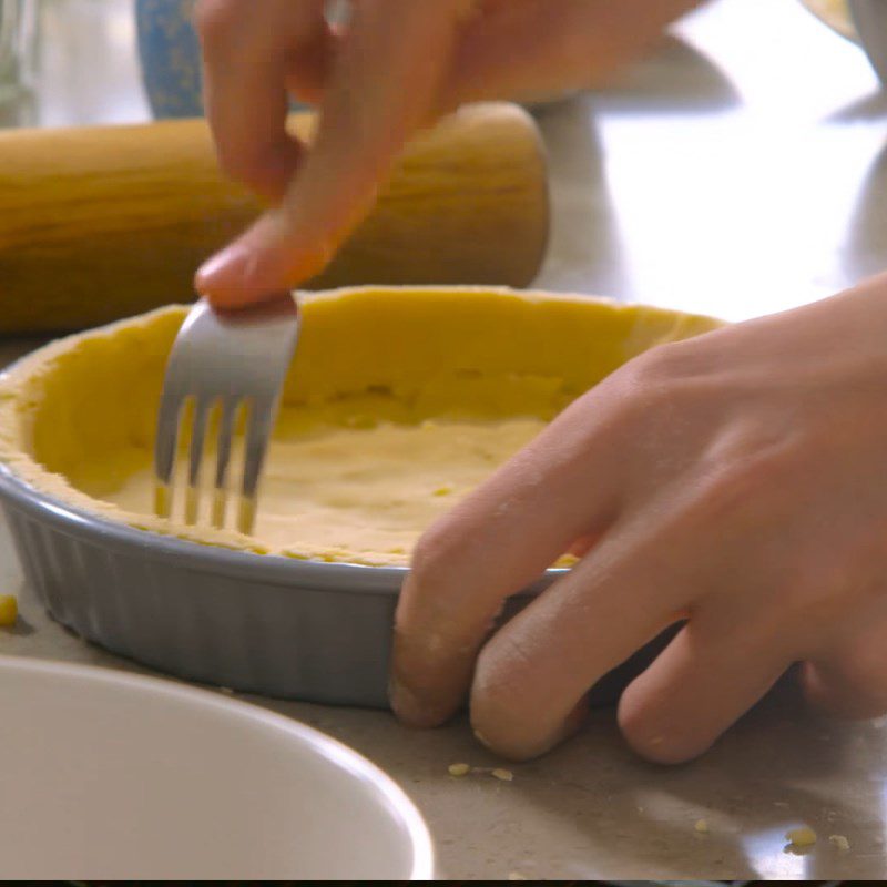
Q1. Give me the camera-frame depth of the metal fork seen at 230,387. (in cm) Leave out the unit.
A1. 45.1

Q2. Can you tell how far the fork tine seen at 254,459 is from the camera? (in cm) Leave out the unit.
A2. 44.4

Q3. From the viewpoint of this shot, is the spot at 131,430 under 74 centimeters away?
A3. yep

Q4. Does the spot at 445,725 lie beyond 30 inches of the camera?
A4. nope

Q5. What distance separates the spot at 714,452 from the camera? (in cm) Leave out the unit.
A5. 38.6

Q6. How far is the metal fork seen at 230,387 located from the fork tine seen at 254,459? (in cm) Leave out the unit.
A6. 1.7

